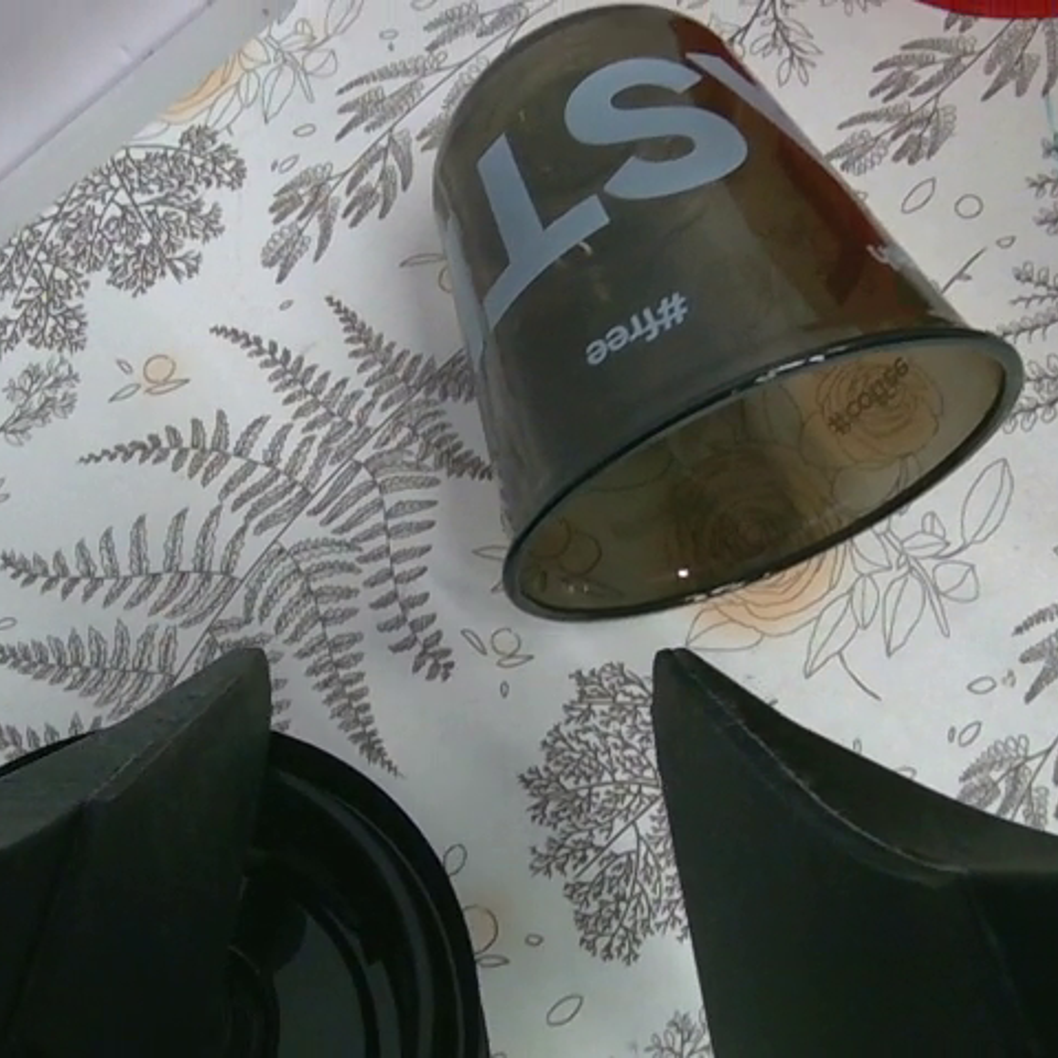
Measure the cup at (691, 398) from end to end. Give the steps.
Physical size ≈ 10.9 cm
Opposite edges: (446, 140), (831, 546)
Apparent size = √((831 − 446)² + (546 − 140)²) = 560 px
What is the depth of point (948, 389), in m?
0.160
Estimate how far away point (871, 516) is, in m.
0.189
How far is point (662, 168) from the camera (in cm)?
14.2
